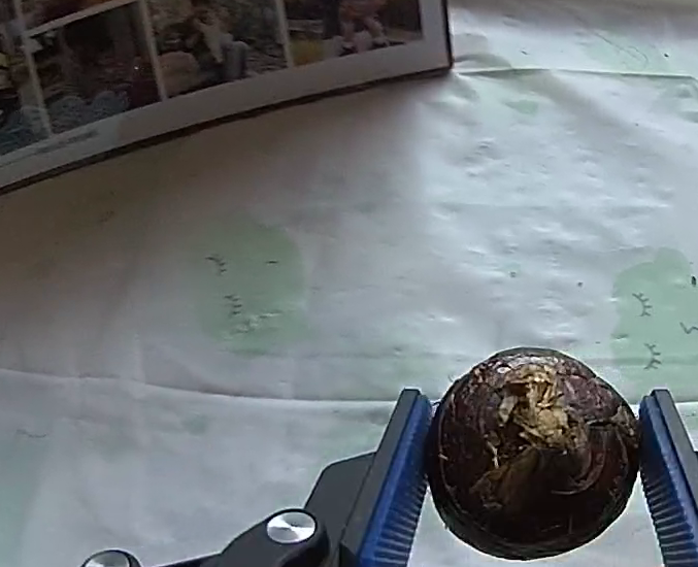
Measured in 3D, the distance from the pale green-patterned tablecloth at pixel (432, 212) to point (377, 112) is 7.5 cm.
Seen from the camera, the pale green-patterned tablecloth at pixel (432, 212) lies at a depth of 24.9 cm.
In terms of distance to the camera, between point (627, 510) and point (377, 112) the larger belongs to point (377, 112).
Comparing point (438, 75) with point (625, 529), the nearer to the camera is point (625, 529).
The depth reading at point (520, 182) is 25.3 cm.
